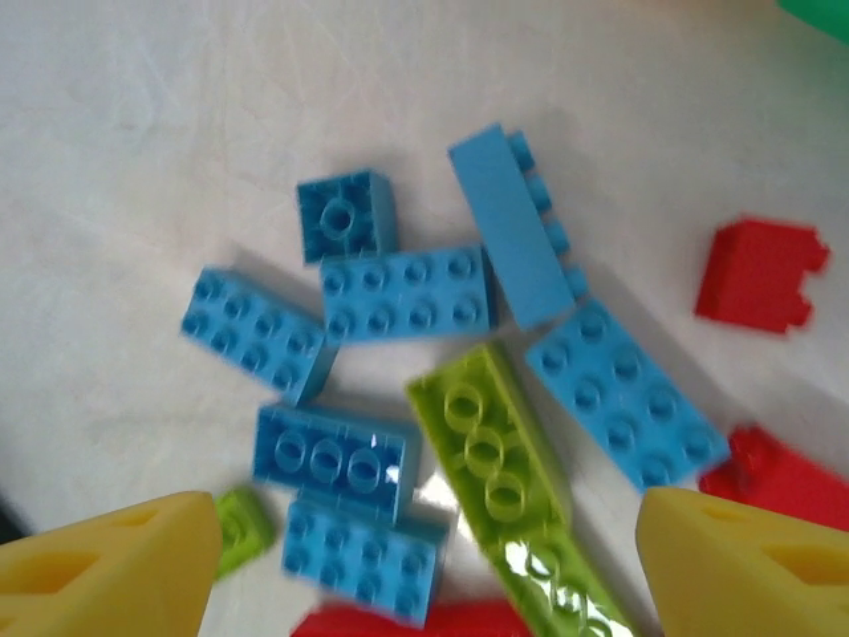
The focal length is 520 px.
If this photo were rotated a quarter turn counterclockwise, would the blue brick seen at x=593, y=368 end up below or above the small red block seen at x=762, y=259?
below
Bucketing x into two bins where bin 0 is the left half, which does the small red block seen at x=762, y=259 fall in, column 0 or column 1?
column 1
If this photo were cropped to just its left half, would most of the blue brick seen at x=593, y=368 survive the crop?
no
